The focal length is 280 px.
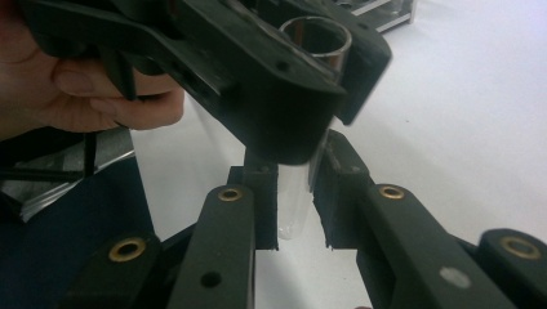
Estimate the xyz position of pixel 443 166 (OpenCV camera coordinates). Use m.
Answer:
(0.117, 0.009, 0.192)

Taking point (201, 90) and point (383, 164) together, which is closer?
point (201, 90)

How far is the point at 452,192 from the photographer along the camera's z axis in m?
0.178

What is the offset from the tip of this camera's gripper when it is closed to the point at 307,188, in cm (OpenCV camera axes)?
(0.3, 0.5, -1.8)

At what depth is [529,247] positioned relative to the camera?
0.057 metres

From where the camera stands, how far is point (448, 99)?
23.2 cm

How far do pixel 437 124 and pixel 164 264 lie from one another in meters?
0.223

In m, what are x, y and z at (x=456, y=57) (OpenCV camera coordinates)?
(0.174, -0.092, 0.265)

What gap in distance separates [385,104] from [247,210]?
8.30 inches

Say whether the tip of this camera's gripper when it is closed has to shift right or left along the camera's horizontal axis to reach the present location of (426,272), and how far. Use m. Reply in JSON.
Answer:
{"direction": "right", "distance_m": 0.018}

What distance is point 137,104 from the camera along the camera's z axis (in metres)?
0.136

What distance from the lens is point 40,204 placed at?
3.766 ft

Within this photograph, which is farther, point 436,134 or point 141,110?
point 436,134

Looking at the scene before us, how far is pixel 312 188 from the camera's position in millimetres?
97

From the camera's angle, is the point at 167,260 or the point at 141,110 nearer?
the point at 167,260

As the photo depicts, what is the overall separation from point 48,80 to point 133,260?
0.393 feet

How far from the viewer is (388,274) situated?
0.213ft

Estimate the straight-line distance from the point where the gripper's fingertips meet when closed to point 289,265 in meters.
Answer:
0.083

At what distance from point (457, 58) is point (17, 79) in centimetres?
32.5

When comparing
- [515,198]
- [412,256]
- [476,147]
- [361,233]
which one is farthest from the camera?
[476,147]

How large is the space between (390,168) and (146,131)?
23.0cm

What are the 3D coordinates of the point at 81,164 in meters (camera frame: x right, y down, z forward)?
(-0.847, 0.044, 1.234)

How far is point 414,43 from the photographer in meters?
0.293

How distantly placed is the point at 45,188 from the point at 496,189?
1533 millimetres

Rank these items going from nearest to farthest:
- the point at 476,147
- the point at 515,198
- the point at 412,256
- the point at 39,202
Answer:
the point at 412,256 → the point at 515,198 → the point at 476,147 → the point at 39,202

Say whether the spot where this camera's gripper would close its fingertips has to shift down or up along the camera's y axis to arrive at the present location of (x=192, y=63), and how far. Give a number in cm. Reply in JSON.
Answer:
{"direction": "up", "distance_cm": 2.8}

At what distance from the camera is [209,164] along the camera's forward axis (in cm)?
23.7
